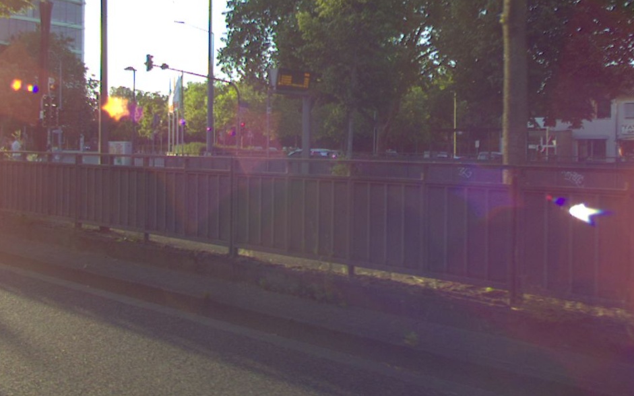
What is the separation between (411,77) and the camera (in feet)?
127

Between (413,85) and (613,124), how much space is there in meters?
28.4

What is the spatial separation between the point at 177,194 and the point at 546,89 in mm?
25254

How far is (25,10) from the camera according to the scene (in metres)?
12.0

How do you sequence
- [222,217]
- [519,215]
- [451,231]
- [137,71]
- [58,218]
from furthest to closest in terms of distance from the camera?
[137,71], [58,218], [222,217], [451,231], [519,215]

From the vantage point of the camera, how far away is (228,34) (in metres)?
46.8

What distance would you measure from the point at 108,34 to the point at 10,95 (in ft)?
212

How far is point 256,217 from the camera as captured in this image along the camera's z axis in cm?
634

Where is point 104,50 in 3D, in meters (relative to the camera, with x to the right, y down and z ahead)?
(-2.60, -1.75, 7.96)

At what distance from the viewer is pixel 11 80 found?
68.4 m

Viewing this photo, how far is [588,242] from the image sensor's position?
4.46 m

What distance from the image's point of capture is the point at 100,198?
8.01m

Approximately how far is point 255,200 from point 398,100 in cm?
3260

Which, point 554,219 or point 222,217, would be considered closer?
point 554,219

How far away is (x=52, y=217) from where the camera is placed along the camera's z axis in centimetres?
868

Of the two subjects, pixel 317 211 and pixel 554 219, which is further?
pixel 317 211

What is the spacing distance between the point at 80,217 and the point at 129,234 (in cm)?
73

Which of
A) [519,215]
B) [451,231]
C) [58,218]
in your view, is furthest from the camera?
[58,218]

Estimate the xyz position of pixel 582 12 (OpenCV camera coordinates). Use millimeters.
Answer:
(10734, -7338, 27298)

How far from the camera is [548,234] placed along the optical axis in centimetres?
460

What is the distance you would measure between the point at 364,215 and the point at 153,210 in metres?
2.81

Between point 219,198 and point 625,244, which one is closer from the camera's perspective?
point 625,244

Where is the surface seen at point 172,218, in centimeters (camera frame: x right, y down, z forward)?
(-155, 21, 716)
